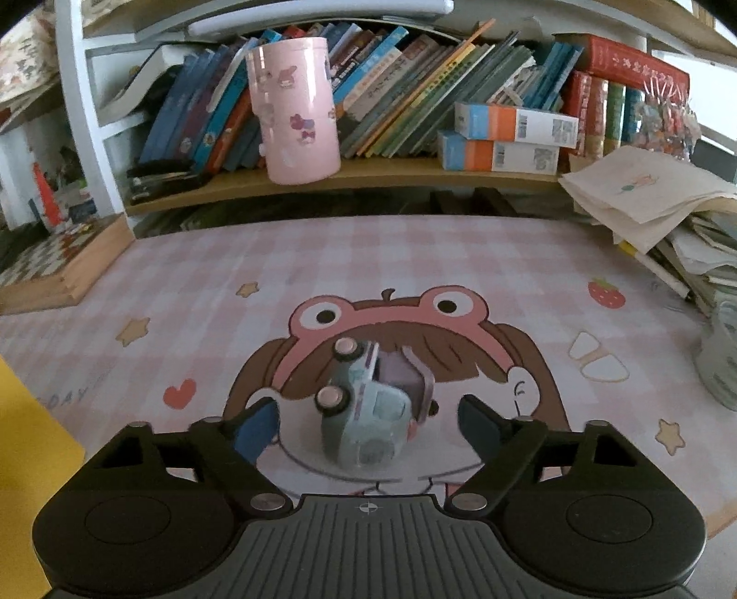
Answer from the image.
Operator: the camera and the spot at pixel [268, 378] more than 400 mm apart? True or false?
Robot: false
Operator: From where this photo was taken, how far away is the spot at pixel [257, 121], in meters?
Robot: approx. 0.373 m
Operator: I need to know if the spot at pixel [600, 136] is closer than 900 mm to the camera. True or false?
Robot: true
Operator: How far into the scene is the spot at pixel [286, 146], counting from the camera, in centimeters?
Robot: approx. 32.1 cm
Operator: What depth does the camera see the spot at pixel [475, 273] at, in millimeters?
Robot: approx. 272 mm
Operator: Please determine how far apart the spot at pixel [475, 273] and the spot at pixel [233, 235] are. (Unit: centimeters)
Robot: approx. 25.8 cm
